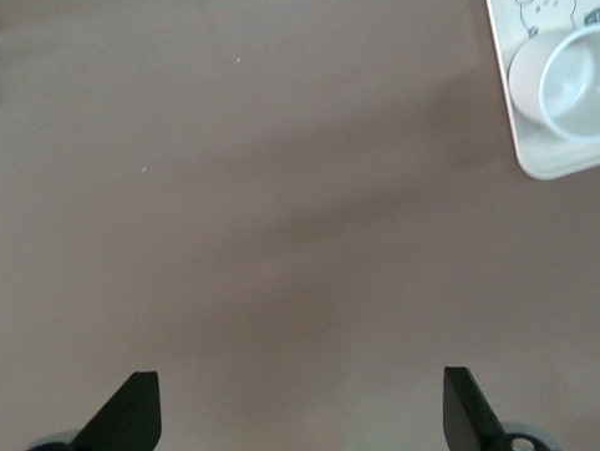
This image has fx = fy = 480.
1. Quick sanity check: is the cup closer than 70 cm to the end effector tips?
Yes
